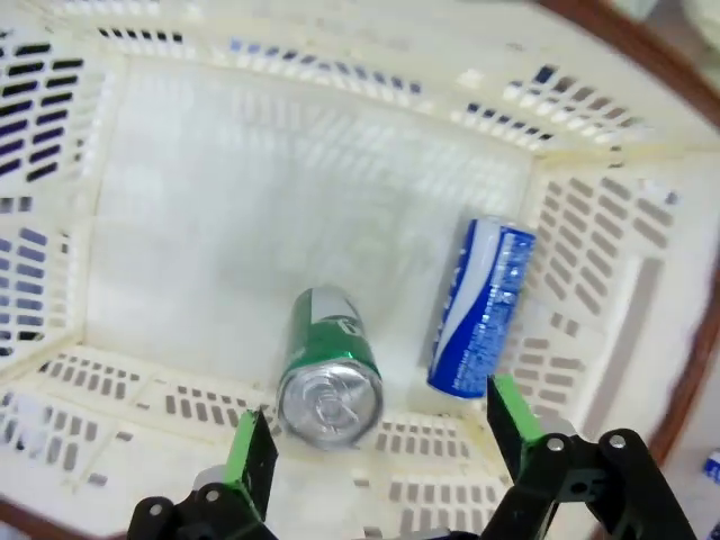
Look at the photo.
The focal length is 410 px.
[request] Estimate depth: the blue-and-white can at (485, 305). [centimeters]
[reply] roughly 27.8 cm
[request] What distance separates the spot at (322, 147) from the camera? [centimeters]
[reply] roughly 28.4 cm
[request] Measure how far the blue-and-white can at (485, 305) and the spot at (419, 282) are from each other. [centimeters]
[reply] roughly 6.0 cm
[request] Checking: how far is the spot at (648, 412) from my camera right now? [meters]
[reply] roughly 0.157 m
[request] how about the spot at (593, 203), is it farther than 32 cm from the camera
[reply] no
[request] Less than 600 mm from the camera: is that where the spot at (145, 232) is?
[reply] yes
